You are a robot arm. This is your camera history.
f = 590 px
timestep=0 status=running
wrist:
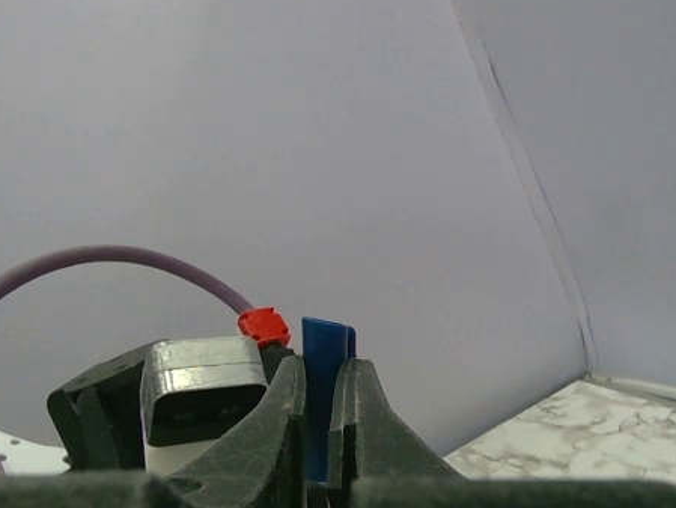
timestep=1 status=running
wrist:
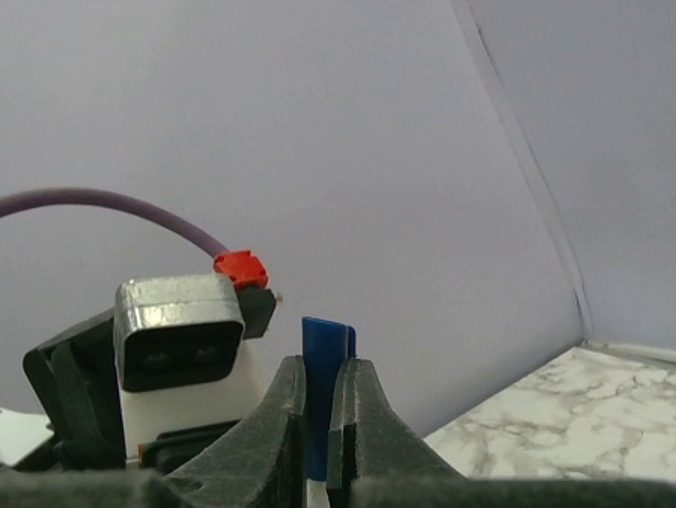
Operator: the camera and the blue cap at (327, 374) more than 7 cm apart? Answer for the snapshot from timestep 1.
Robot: yes
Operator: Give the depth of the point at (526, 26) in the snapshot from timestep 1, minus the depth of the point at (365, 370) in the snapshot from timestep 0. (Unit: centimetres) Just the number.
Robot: 65.3
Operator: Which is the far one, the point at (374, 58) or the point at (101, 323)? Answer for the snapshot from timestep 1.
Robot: point at (374, 58)
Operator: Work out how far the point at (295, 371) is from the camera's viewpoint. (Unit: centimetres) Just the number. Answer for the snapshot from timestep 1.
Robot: 12.7
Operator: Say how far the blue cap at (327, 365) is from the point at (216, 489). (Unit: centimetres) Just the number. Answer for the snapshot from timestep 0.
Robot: 6.5
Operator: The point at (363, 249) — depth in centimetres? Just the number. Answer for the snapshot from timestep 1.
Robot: 81.0
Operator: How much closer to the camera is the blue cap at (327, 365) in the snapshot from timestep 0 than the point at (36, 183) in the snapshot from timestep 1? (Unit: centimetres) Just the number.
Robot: 54.9
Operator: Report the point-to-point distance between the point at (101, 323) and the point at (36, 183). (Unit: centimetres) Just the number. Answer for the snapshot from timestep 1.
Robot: 48.4
